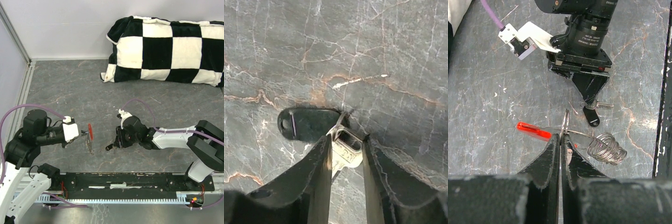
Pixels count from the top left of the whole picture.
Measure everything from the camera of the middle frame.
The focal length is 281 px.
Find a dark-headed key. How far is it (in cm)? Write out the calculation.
Position in the image: (304, 123)
Edges: (305, 142), (310, 106)
Apparent span = sqrt((310 - 305)^2 + (142 - 106)^2) = 36 px
Physical span ≈ 2.3 cm
Depth = focal length * physical span / apparent span = 281 * 2.3 / 36 = 18.0 cm
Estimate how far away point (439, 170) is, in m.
0.14
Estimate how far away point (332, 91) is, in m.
0.16
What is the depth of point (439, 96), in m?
0.13
